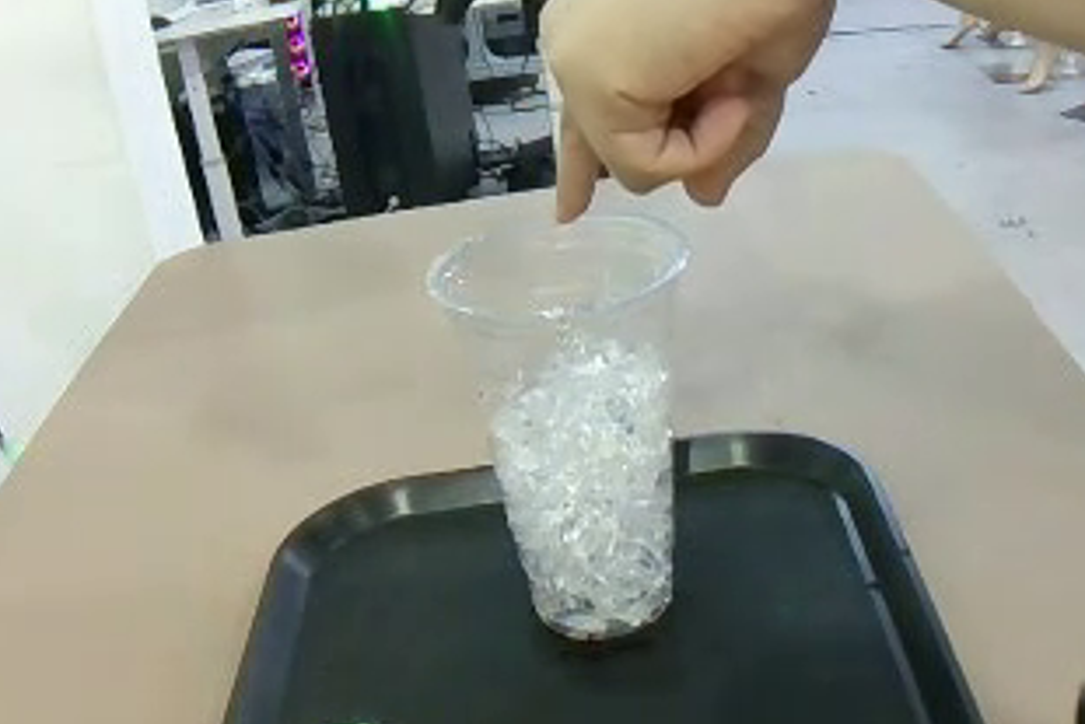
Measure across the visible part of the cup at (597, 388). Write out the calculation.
Real size ≈ 14.7 cm
Endpoints: (543, 225), (667, 600)
Apparent size = √((667 − 543)² + (600 − 225)²) = 395 px
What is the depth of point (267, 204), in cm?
370.7
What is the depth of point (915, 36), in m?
5.202
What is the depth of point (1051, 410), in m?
0.576
